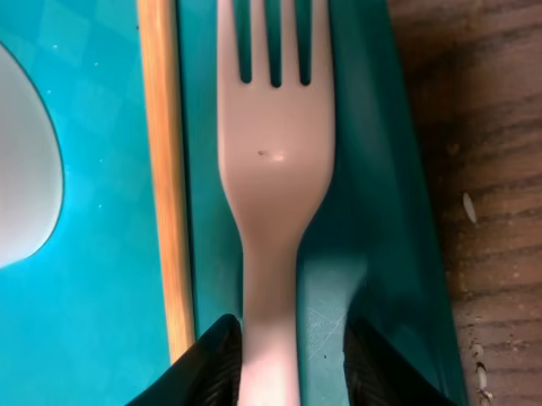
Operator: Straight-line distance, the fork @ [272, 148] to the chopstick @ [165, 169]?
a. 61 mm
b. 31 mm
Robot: b
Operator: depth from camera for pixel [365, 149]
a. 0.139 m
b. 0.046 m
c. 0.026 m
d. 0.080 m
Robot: d
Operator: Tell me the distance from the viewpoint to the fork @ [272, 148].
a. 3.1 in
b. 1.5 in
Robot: a
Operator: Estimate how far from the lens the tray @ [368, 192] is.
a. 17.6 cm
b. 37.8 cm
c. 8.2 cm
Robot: c
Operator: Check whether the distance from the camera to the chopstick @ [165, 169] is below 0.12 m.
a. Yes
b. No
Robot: a
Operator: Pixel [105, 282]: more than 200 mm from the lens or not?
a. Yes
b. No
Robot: b
